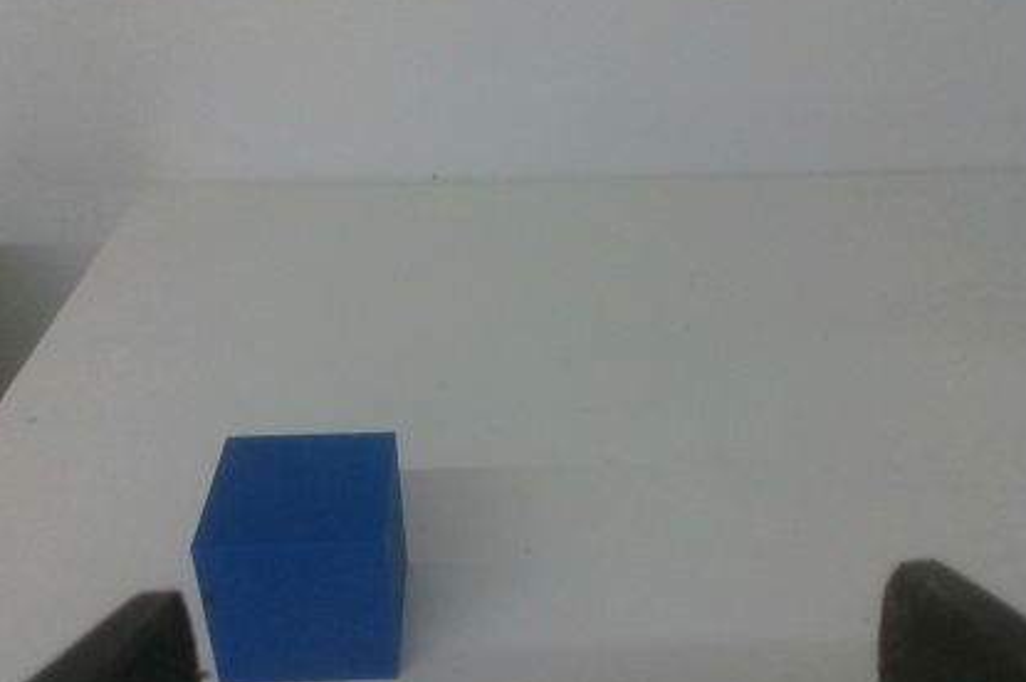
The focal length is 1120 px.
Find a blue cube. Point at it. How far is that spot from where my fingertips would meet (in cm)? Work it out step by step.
Where the fingertips would meet: at (559, 644), depth ≈ 11.9 cm
Blue cube: at (302, 557), depth ≈ 29.8 cm
Ahead = object depth - fingertip depth = 29.8 - 11.9 = 17.9 cm
Right of the fingertips ≈ -6.3 cm
Down from the fingertips ≈ 2.0 cm
Distance = √(ahead² + right² + down²) = √(17.9² + (-6.3)² + 2.0²) = 19.1 cm
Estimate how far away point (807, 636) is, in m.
0.329
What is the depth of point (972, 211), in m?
0.584
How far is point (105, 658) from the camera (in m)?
0.097
